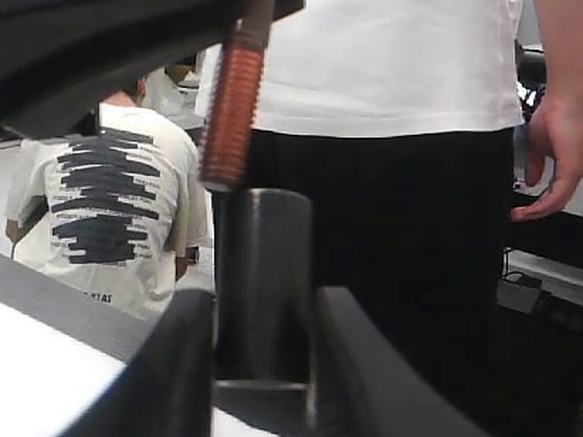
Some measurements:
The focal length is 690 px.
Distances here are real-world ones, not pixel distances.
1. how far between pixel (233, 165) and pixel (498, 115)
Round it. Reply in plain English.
Looks like 53 centimetres.
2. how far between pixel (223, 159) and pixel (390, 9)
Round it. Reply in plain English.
Looks like 50 centimetres.
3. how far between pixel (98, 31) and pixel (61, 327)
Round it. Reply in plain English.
Looks like 55 centimetres.
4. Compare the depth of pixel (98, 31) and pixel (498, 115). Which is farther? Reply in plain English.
Pixel (498, 115) is deeper.
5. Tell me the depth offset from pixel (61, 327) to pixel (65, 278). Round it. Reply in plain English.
by 91 centimetres
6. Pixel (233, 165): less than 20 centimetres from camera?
yes
